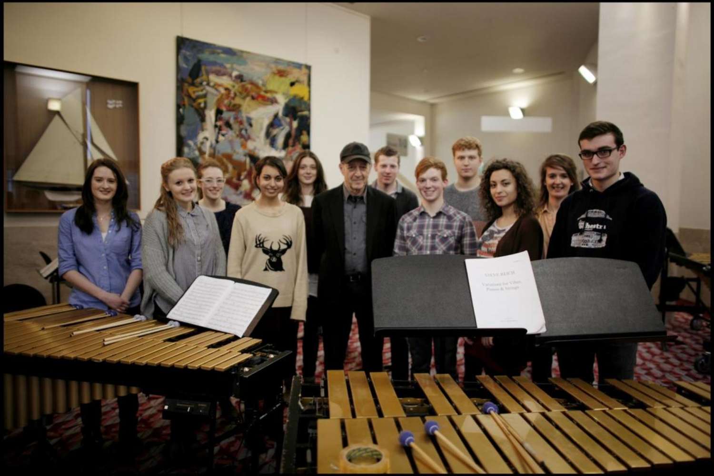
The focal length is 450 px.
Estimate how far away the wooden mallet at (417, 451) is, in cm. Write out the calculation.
Edges: (401, 431), (439, 473)
True size ≈ 16.0 cm
Size in the image = sqrt((439 - 401)^2 + (473 - 431)^2) = 57 px
Distance from the camera = focal length * true size / size in the image = 450 * 16.0 / 57 = 126.3 cm
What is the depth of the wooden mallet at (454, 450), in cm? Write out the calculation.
Edges: (425, 421), (475, 473)
True size ≈ 20.5 cm
Size in the image = sqrt((475 - 425)^2 + (473 - 421)^2) = 72 px
Distance from the camera = focal length * true size / size in the image = 450 * 20.5 / 72 = 128.1 cm
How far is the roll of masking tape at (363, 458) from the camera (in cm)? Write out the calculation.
Edges: (338, 459), (389, 460)
True size ≈ 13.8 cm
Size in the image = sqrt((389 - 338)^2 + (460 - 459)^2) = 51 px
Distance from the camera = focal length * true size / size in the image = 450 * 13.8 / 51 = 121.8 cm
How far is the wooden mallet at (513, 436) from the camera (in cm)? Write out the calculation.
Edges: (485, 402), (542, 473)
True size ≈ 27.9 cm
Size in the image = sqrt((542 - 485)^2 + (473 - 402)^2) = 91 px
Distance from the camera = focal length * true size / size in the image = 450 * 27.9 / 91 = 138.0 cm
